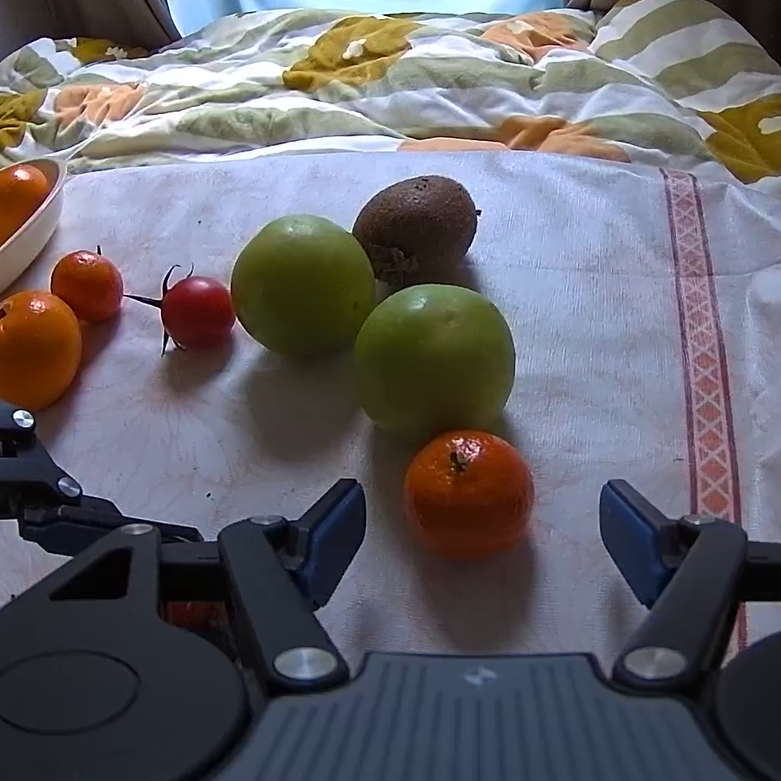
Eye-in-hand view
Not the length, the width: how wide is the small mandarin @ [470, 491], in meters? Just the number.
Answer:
0.036
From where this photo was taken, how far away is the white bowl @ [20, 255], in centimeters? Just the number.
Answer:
28.1
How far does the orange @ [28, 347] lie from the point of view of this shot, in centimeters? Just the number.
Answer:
19.9
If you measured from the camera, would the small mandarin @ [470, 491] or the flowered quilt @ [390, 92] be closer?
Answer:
small mandarin
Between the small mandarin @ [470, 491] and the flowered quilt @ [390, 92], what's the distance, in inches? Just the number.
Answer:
31.0
